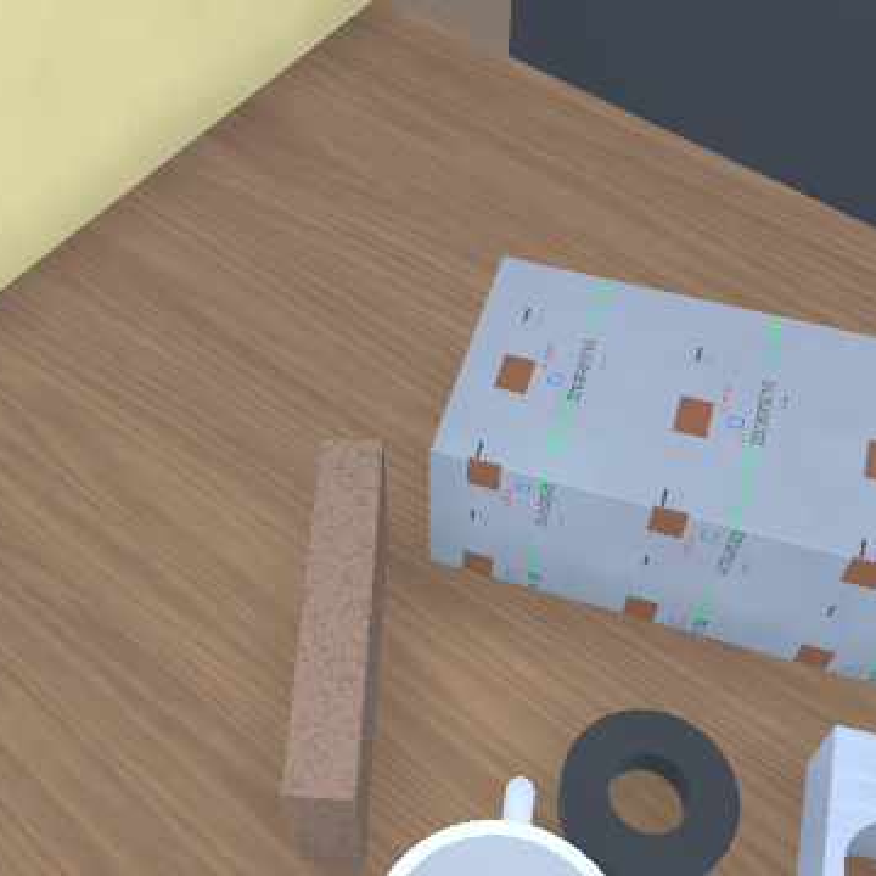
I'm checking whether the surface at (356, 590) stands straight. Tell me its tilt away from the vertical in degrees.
about 89 deg
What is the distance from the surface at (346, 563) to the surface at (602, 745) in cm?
about 12.8 centimeters
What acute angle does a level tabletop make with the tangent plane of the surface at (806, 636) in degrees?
about 90 deg
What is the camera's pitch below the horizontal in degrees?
about 55 deg
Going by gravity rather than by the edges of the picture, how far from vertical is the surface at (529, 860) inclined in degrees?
about 3 deg
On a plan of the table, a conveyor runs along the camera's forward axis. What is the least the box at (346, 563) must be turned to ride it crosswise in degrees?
about 88 deg
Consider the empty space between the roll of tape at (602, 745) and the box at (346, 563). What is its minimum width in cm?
about 7.6 centimeters
